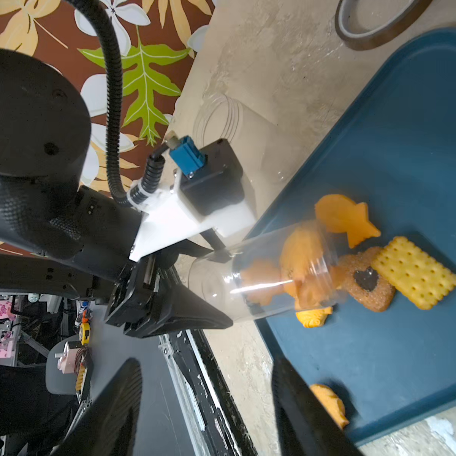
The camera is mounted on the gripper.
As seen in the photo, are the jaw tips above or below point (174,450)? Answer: above
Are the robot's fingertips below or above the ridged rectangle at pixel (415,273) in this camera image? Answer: below
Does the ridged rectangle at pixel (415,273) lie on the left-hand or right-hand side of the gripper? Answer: right
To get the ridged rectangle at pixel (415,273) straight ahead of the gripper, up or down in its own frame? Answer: down
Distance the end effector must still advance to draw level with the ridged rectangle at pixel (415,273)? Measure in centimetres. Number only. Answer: 10.0
